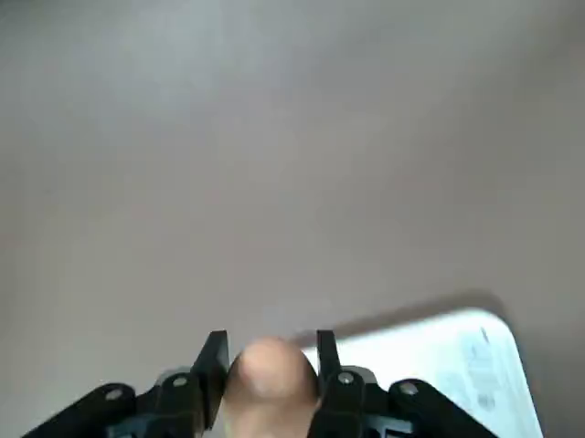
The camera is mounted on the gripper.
[request] Please verify whether the lens is less than 12 cm from the spot at pixel [373, 43]. Reply YES or NO.
[reply] NO.
[request] Who is nearer to the camera, the spot at pixel [108, 225] or the spot at pixel [276, 77]?
[reply] The spot at pixel [276, 77].
[request] Looking at this photo, what's the depth of the spot at pixel [250, 57]?
[reply] 30.9 cm.
[request] Give me the range from the camera to the spot at pixel [372, 343].
[reply] 33.2 cm.
